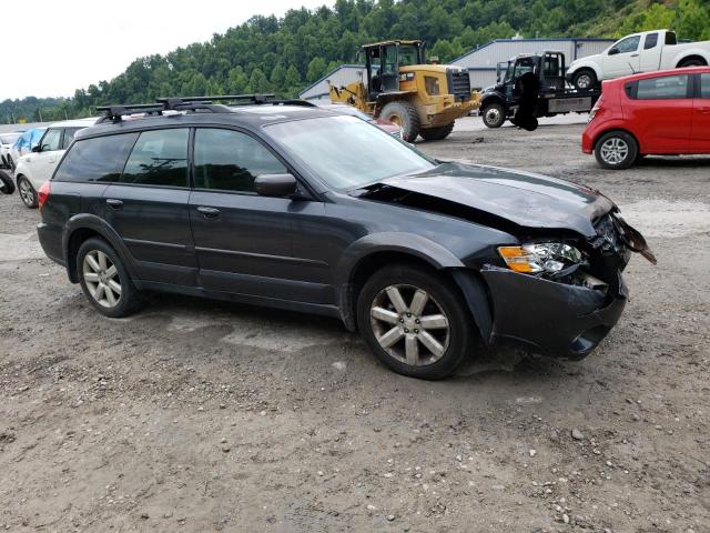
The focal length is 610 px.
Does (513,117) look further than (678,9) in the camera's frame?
No

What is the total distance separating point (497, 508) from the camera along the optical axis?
2607 mm

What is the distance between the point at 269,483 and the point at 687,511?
1.82 meters

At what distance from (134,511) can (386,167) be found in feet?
9.18

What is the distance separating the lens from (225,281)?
4.42 meters

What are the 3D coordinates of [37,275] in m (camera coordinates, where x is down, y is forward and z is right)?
(0.11, 7.07, -3.70)

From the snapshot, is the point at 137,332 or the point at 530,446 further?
the point at 137,332

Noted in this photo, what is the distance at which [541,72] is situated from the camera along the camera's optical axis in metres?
22.8

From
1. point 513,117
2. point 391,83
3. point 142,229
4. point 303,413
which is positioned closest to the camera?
point 303,413

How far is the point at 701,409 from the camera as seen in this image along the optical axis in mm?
3230

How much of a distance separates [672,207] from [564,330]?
5881mm

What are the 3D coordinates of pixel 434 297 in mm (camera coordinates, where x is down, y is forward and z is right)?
(175, 3490, 456)

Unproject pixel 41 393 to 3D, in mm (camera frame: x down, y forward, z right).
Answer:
(841, 4020, -2075)

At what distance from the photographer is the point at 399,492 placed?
2.75 metres

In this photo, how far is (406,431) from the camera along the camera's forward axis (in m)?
3.22

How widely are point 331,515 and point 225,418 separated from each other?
1105mm

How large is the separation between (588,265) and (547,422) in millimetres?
907

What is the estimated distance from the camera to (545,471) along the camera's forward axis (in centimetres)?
282

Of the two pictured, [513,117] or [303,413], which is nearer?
[303,413]

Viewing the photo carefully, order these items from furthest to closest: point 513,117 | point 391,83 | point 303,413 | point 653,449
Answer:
point 513,117, point 391,83, point 303,413, point 653,449

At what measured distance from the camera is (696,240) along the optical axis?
6.45 m

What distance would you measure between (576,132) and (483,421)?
1794 cm

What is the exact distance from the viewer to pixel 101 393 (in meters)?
3.94
